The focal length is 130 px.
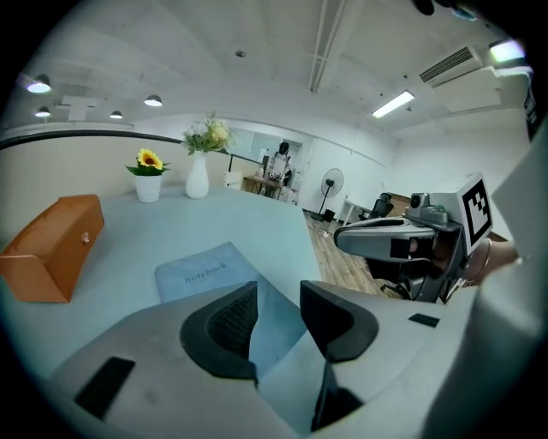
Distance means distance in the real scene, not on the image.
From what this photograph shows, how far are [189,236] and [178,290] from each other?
0.16m

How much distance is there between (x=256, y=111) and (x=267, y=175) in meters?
1.96

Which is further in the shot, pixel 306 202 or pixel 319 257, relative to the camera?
pixel 306 202

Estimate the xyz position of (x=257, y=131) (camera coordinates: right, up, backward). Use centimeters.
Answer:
(-58.7, 266.1, -347.7)

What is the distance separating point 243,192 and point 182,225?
557 mm

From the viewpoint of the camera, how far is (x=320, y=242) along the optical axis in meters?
2.23

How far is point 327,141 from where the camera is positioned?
3080 mm

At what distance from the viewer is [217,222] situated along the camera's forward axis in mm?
375

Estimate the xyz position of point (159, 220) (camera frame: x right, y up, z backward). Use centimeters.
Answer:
(-32.5, -0.5, -28.8)

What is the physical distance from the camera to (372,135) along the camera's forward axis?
2815 millimetres

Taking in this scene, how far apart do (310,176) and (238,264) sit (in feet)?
11.79

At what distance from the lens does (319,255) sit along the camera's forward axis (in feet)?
5.91

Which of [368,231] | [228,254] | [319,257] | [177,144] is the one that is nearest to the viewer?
[368,231]

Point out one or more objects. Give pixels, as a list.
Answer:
- small sunflower pot (147, 180)

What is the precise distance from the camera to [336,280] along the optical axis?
1.37 m

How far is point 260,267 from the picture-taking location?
25.6 cm

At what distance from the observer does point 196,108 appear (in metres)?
2.80

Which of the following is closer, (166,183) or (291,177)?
(166,183)
